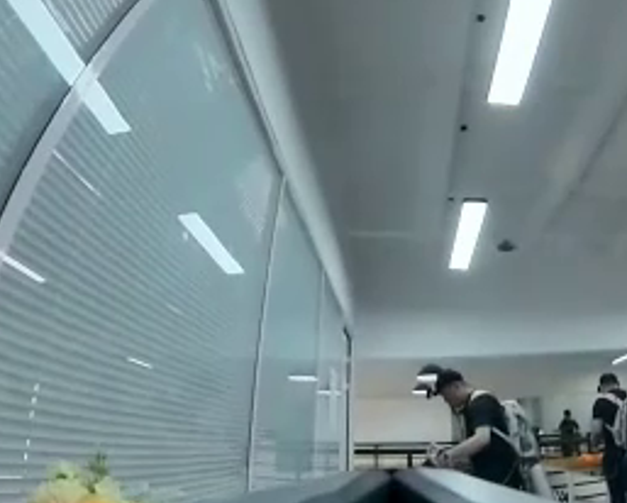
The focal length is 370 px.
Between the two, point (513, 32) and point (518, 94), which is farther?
point (518, 94)

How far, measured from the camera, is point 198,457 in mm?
930

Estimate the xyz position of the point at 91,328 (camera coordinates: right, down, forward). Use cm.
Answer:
(-41.7, 13.2, 64.8)

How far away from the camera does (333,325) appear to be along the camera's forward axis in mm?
3062

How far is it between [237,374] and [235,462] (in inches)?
11.80

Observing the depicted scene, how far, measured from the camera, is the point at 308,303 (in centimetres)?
226.5

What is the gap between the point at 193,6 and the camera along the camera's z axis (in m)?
1.011

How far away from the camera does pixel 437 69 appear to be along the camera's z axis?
250.0 cm

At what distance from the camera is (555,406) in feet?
14.307

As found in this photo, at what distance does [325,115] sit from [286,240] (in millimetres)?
1472

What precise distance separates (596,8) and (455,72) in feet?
3.632

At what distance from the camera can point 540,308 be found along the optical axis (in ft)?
13.491

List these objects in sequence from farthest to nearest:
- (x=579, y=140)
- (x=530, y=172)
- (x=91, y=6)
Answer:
(x=530, y=172), (x=579, y=140), (x=91, y=6)

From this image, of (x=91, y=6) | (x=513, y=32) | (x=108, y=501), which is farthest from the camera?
(x=513, y=32)

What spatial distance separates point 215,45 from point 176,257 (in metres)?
0.721

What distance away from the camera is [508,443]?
5.814 ft

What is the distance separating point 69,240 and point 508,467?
7.614 feet

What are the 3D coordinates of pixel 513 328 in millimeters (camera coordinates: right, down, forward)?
(2507, 945, 4112)

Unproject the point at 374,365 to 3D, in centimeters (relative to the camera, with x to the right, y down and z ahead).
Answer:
(77.8, 149.2, 462.5)

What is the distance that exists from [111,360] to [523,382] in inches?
218.09

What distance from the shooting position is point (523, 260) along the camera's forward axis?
4.385 m

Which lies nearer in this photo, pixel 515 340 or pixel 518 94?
pixel 518 94
